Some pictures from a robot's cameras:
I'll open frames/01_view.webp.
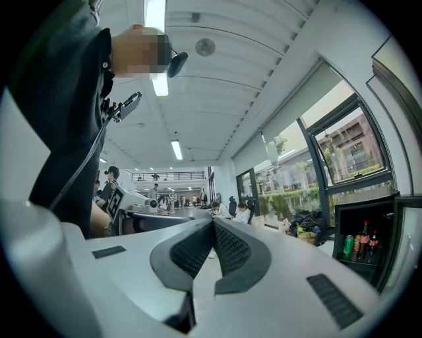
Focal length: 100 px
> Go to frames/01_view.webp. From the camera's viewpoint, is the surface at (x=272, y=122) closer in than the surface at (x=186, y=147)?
yes
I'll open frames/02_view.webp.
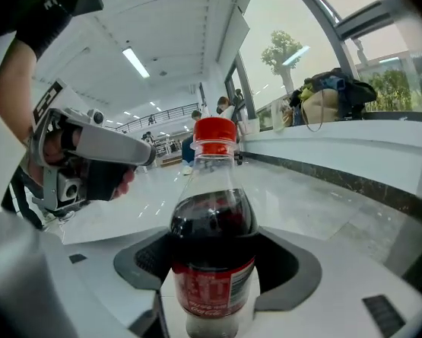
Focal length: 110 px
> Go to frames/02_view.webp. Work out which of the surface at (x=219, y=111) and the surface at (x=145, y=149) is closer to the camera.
surface at (x=145, y=149)
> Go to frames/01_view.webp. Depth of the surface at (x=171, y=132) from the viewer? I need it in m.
2.30
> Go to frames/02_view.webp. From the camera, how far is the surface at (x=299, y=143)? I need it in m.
0.73
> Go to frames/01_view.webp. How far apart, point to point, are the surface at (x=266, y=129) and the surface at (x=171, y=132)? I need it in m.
2.17
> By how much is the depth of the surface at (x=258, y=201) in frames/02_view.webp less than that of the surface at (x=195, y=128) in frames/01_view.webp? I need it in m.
1.64
